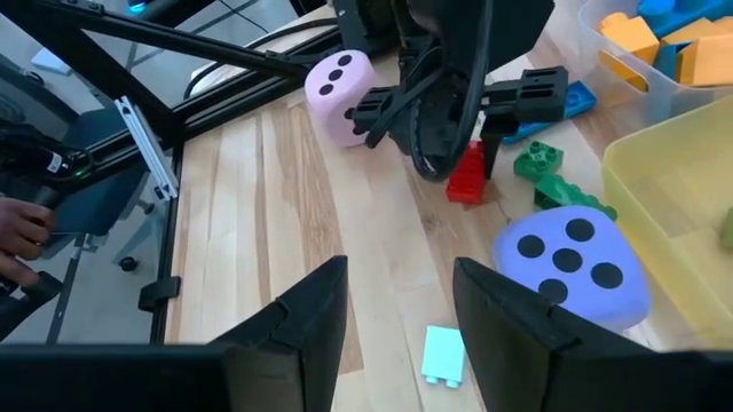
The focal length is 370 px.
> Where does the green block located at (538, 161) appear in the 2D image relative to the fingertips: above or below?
Above.
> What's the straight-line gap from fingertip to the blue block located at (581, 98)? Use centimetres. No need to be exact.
About 35 centimetres.
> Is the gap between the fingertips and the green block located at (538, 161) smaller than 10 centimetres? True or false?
False.
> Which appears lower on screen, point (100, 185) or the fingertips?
The fingertips.
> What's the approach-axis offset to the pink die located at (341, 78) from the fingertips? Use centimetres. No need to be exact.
About 33 centimetres.
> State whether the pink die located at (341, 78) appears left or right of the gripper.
Left.
